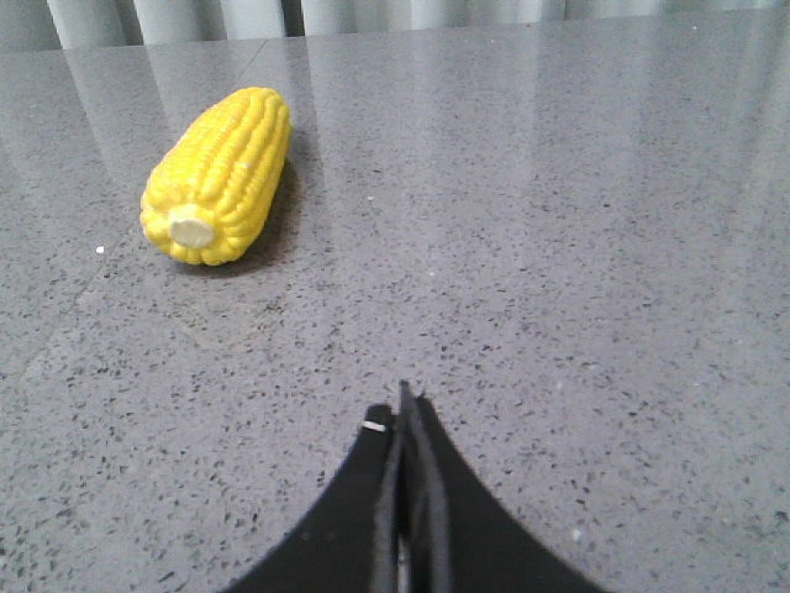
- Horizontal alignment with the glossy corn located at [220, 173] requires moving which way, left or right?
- Left.
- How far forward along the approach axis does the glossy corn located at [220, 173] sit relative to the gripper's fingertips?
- 15.1cm.
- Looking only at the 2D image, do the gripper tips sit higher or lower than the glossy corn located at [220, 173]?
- Lower.
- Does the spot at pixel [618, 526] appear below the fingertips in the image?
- Yes.
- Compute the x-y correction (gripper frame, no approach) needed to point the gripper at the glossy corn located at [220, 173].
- 7.4cm to the left; 2.5cm up.
